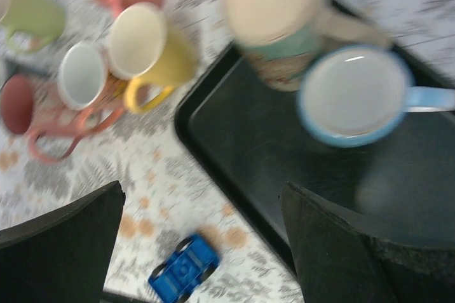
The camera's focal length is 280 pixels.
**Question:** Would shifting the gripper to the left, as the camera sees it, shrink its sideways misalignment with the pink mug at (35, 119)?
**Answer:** Yes.

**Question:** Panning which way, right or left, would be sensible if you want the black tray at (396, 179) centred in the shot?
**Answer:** Right.

